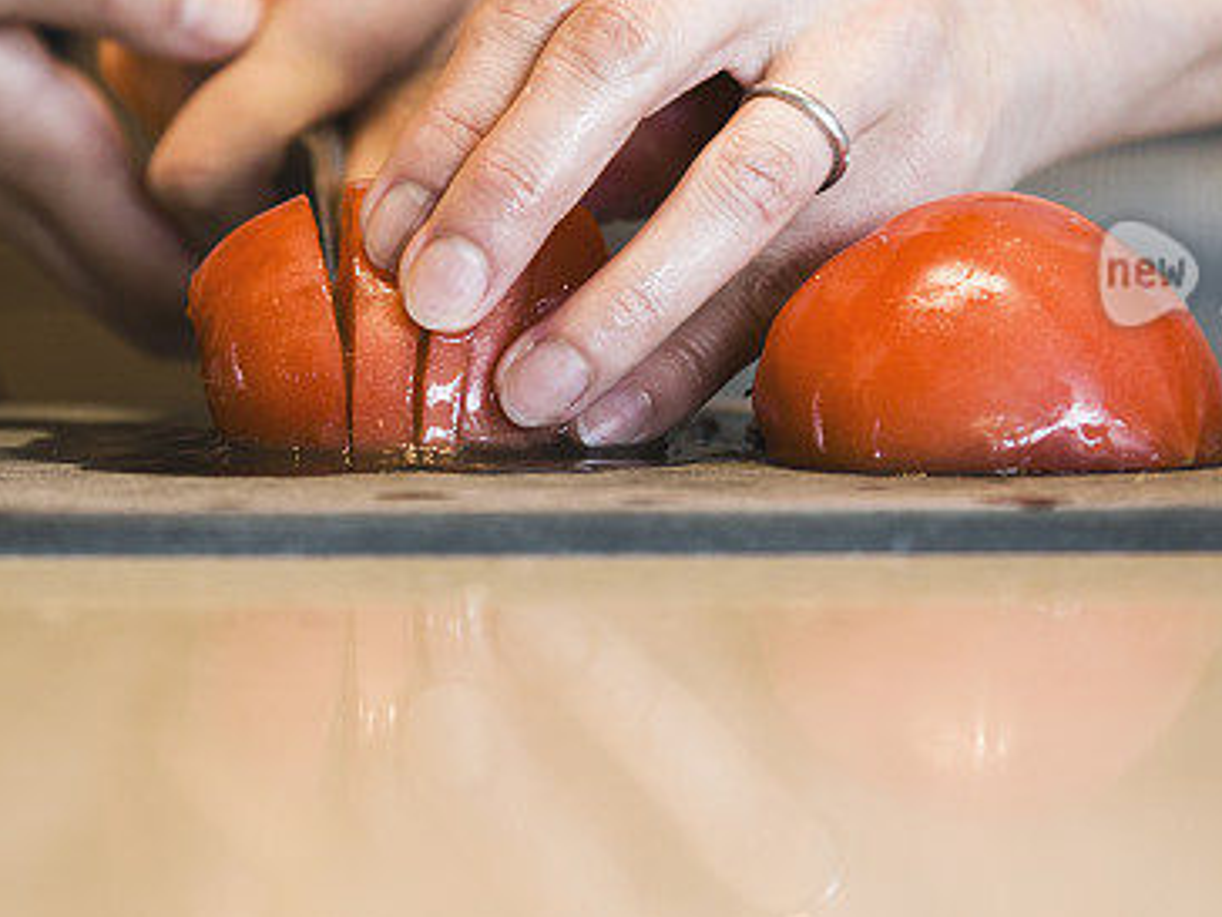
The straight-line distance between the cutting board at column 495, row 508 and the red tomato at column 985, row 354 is 3.9 in.
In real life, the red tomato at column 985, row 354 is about 3.0 in long.
